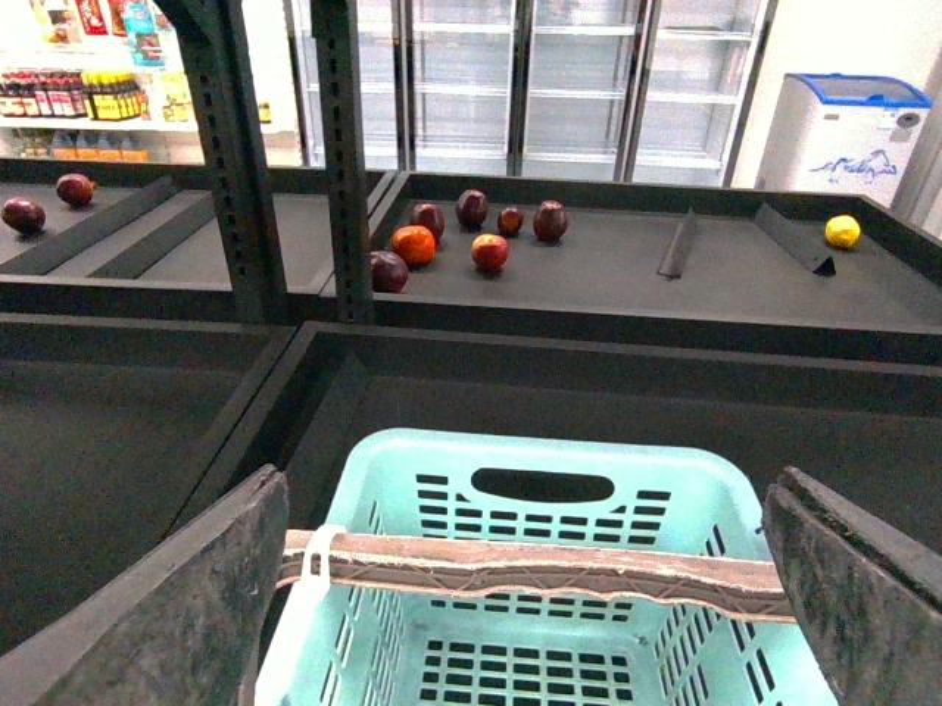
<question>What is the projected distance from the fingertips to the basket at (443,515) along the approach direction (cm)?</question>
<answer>The remaining forward travel before the fingers are even with the basket at (443,515) is 27.3 cm.</answer>
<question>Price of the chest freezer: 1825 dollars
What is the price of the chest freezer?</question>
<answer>The chest freezer is priced at 1825 dollars.</answer>
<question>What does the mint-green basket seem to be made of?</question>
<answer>It seems to be made of plastic.</answer>
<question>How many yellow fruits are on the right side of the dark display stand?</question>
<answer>Just one</answer>
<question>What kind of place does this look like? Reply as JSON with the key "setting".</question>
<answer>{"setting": "grocery store"}</answer>
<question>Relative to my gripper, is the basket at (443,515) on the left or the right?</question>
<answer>Aligning the TCP with the basket at (443,515) requires a shift to the left.</answer>
